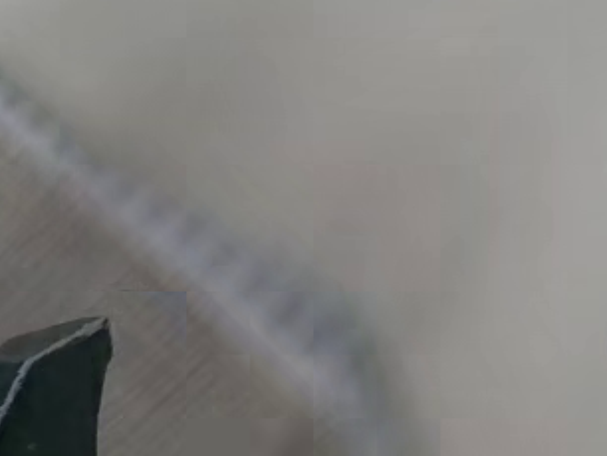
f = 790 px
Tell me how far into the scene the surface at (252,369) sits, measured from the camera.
About 0.144 metres.
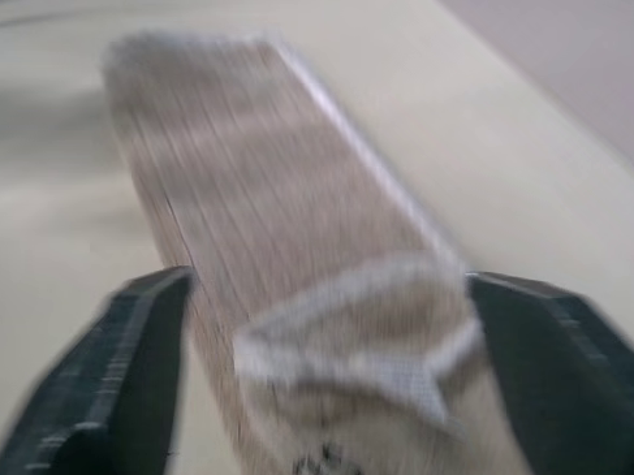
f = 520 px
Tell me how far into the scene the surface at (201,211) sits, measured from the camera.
About 0.224 metres.
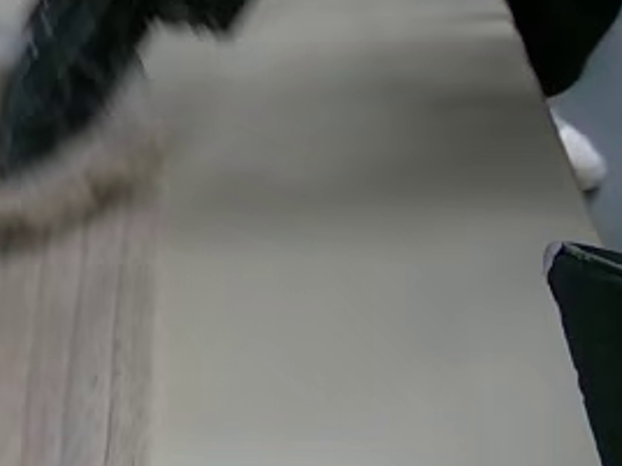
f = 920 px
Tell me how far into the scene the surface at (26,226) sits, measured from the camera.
About 0.271 metres.
